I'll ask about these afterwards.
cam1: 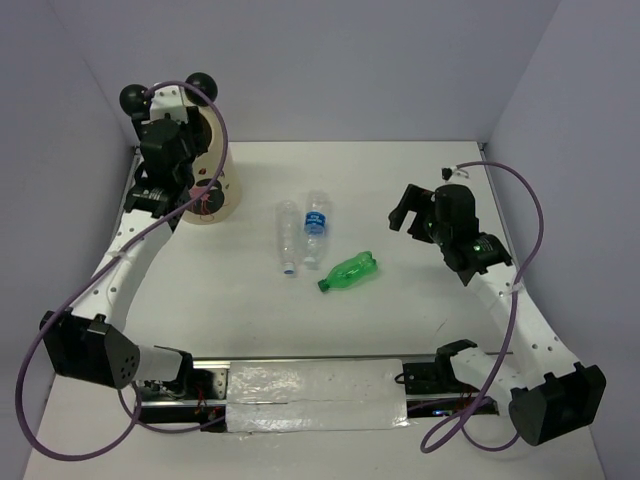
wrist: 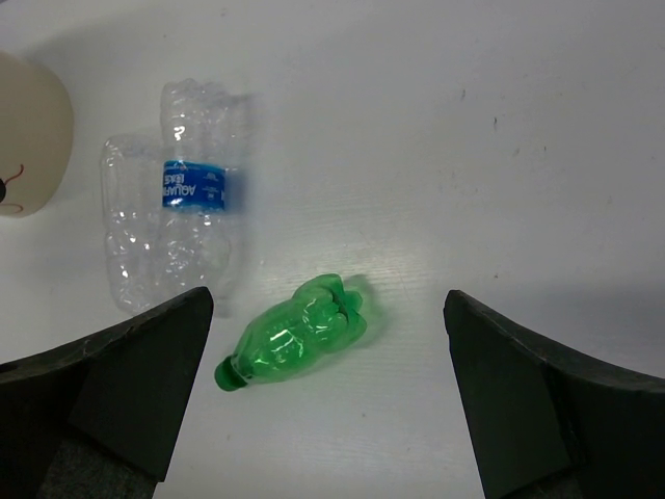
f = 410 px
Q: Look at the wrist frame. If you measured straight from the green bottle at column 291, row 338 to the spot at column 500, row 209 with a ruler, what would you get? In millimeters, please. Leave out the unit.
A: 191
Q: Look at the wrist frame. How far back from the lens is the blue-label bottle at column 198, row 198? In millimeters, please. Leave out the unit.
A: 366
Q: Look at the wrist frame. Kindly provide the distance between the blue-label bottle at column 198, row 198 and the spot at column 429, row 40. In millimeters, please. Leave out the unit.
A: 242
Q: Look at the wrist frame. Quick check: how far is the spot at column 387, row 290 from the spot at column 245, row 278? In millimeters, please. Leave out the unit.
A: 141
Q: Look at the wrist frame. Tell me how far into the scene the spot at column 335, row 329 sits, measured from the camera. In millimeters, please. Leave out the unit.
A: 307
